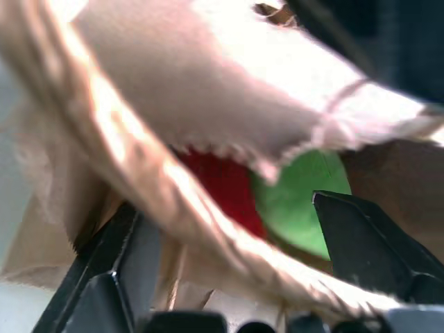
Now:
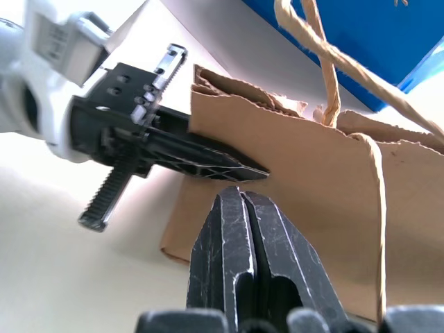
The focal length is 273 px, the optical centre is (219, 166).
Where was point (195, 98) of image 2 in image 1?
moved
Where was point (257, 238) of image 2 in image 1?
on the gripper
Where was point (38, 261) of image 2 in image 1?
out of view
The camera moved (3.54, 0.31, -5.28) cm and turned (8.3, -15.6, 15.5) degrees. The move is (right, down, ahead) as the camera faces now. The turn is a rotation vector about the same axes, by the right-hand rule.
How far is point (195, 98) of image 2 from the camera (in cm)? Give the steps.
In image 1: it moved, so can't triangulate
Depth ≈ 14.3 cm
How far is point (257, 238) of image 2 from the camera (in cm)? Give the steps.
In image 1: it moves with the camera, so can't triangulate
Depth ≈ 6.7 cm
